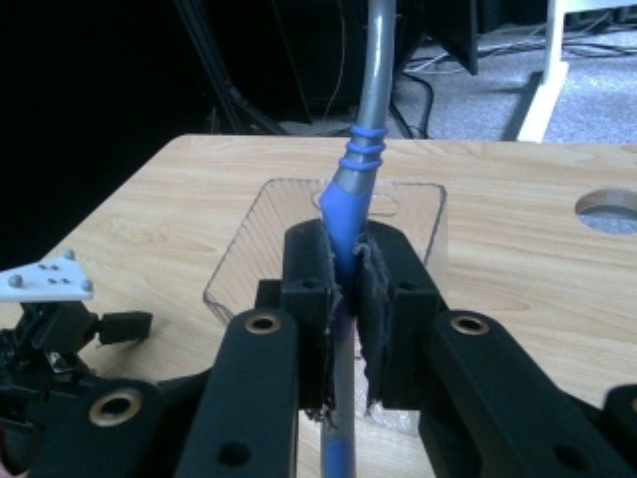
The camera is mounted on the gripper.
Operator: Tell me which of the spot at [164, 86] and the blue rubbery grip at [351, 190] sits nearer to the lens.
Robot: The blue rubbery grip at [351, 190].
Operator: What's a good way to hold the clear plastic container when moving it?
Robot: Gently, by its rim or sides.
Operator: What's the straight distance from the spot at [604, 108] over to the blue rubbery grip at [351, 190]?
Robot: About 162.9 cm.
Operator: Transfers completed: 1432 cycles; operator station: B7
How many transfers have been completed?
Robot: 1432 cycles have been completed.
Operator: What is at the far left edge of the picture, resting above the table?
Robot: It is part of another black robot arm or gripper with a white plate on top.
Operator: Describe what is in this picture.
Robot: A black robot gripper holds a grey and blue stick-like object upright over a wooden table with a clear plastic container on it, and part of another robot arm is at the left.
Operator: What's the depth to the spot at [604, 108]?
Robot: About 139.9 cm.
